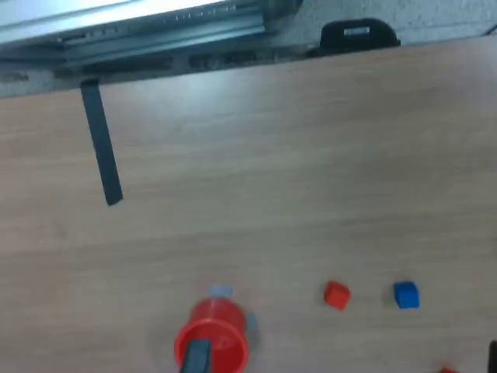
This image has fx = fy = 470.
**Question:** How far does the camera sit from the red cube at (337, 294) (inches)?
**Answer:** approximately 24.7 inches

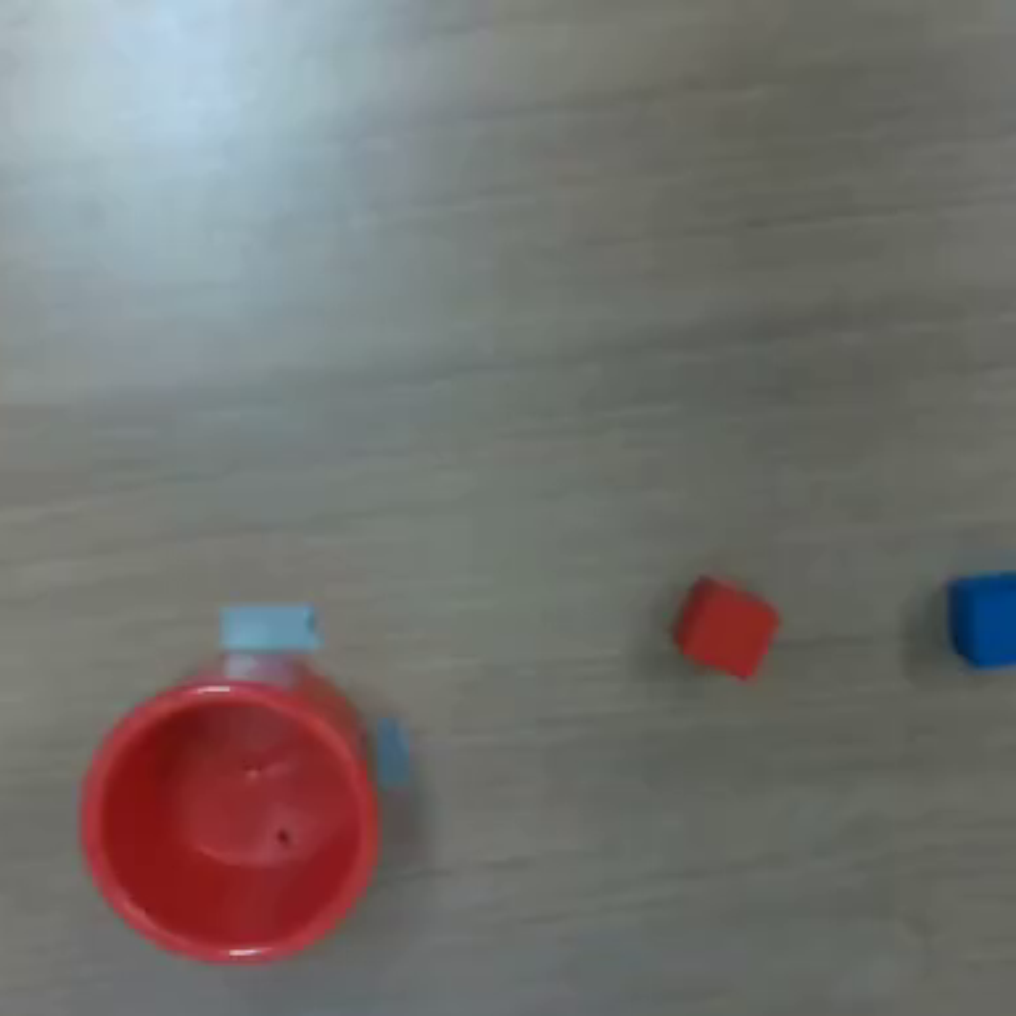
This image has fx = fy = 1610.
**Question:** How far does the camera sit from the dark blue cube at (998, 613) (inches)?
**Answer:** approximately 21.1 inches

